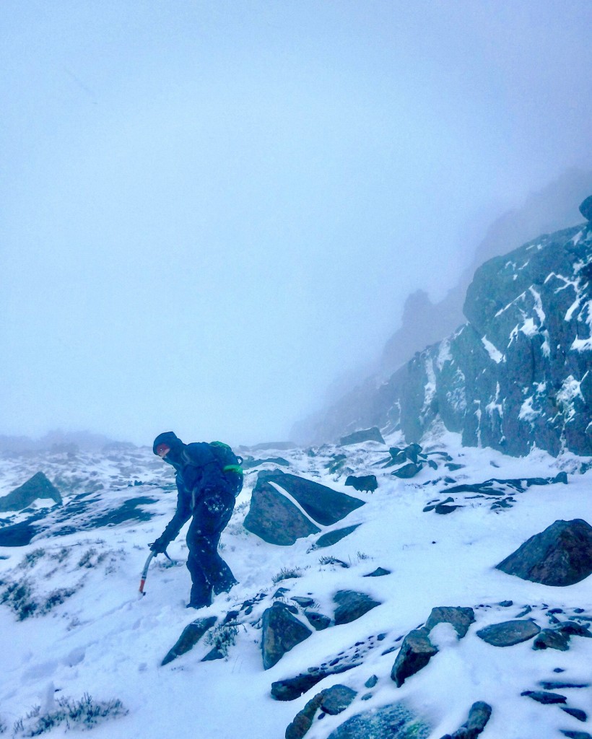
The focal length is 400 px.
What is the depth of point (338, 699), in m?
3.643
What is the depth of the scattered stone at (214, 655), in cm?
557.0
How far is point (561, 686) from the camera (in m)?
2.986
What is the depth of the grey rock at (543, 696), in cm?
279.9
